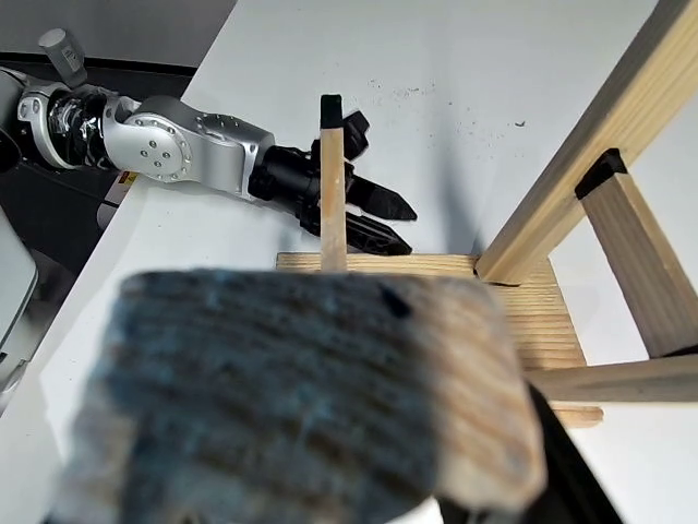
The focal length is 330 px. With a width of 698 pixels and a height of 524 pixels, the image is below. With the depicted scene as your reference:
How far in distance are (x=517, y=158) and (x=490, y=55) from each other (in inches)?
7.50

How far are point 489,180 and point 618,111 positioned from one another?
20.1cm

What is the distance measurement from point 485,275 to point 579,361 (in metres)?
0.091

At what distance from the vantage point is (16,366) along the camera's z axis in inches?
9.70

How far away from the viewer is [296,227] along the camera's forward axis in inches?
12.43

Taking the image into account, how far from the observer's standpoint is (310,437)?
6.1 centimetres

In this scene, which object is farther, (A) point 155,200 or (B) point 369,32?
(B) point 369,32

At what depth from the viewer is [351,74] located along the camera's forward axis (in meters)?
0.418

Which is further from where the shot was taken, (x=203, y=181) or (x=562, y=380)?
(x=203, y=181)

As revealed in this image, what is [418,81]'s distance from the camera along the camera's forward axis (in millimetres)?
415

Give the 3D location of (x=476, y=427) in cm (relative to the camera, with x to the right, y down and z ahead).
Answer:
(2.5, 2.8, 6.3)

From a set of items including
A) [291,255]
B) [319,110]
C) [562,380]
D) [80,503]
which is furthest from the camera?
[319,110]

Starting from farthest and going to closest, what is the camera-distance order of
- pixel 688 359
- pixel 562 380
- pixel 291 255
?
pixel 291 255 > pixel 562 380 > pixel 688 359

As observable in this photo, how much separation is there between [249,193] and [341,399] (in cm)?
27.2

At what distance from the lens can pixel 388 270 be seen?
27.6 centimetres

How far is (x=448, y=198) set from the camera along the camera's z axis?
33.4cm

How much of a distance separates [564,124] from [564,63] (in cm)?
12.7

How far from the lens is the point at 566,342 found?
251mm

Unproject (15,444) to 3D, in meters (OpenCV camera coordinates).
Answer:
(-0.235, 0.118, 0.232)

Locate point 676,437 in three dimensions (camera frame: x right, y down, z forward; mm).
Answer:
(245, 115, 238)

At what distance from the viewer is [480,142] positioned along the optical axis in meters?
0.369

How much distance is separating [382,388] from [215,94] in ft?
1.450

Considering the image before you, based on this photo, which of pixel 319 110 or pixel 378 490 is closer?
pixel 378 490
